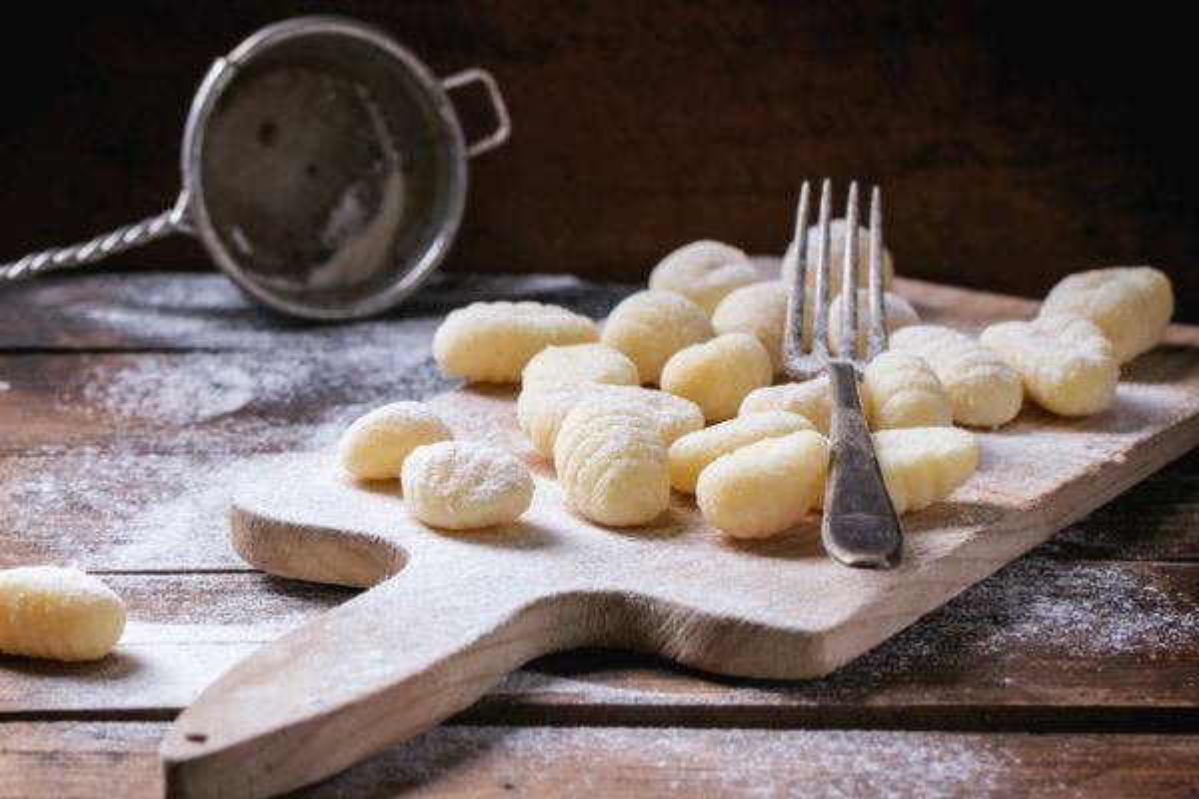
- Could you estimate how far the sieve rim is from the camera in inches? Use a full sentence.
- The picture puts the sieve rim at a depth of 34.6in.
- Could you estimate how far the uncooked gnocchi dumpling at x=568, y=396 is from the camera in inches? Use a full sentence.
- The picture puts the uncooked gnocchi dumpling at x=568, y=396 at a depth of 26.2in.
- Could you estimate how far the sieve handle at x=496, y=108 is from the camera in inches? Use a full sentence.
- The picture puts the sieve handle at x=496, y=108 at a depth of 36.6in.
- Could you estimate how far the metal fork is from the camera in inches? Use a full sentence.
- The picture puts the metal fork at a depth of 24.3in.
